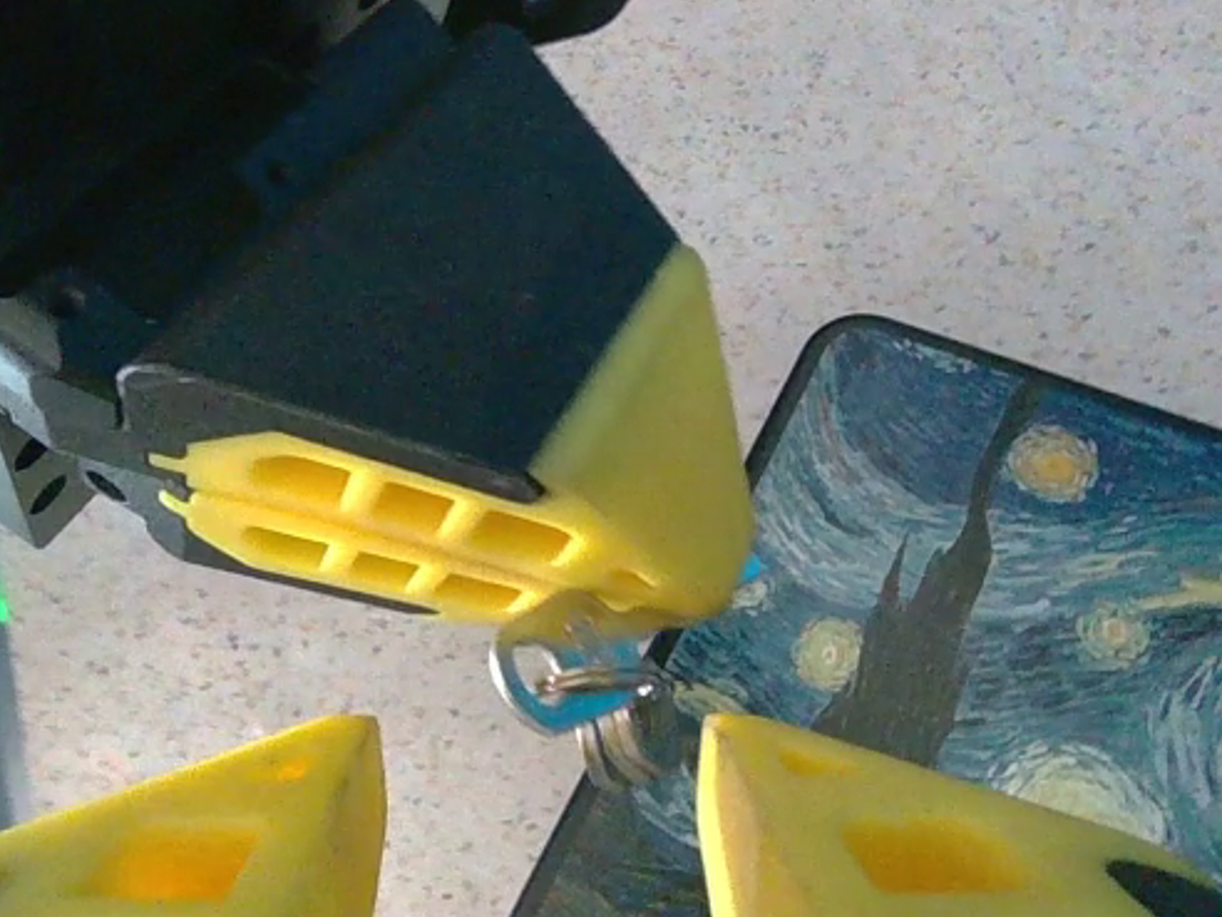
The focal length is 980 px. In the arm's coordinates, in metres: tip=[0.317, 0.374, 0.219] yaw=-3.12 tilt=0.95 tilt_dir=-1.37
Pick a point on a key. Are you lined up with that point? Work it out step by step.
Key: at (579, 687)
Spot straight below the gripper: (684, 832)
Offset right in the image ≈ 0.001 m
Offset up in the image ≈ 0.009 m
Image right, in the arm's axes = (cos(yaw), sin(yaw)) = (cos(-3.12), sin(-3.12)) = (-1.000, -0.022)
Image up, in the arm's axes = (-sin(yaw), cos(yaw)) = (0.022, -1.000)
Move = offset right × image right + offset up × image up = 0.001 × (-1.000, -0.022) + 0.009 × (0.022, -1.000) = (-0.001, -0.009) m
Target = tip + move = (0.317, 0.374) + (-0.001, -0.009) = (0.316, 0.365) m
Length of the move = √((-0.001)² + (-0.009)²) = 0.009 m
Lined up (within 0.02 m)? 0.009 < 0.02, so yes
